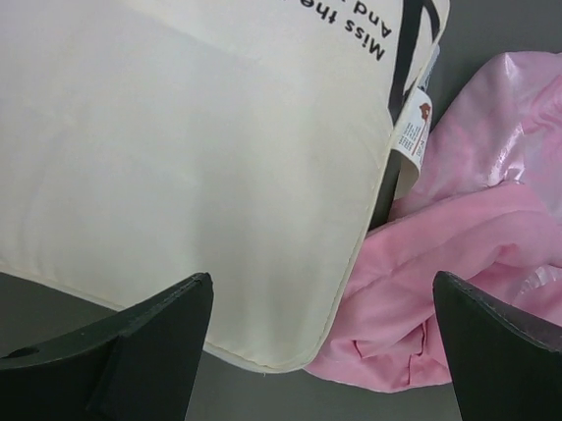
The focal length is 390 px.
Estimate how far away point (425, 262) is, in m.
0.275
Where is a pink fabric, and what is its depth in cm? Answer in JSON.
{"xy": [516, 207], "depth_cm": 28.3}
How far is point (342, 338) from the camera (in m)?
0.260
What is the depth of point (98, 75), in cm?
18.1
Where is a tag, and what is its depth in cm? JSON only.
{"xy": [414, 137], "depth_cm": 24.7}
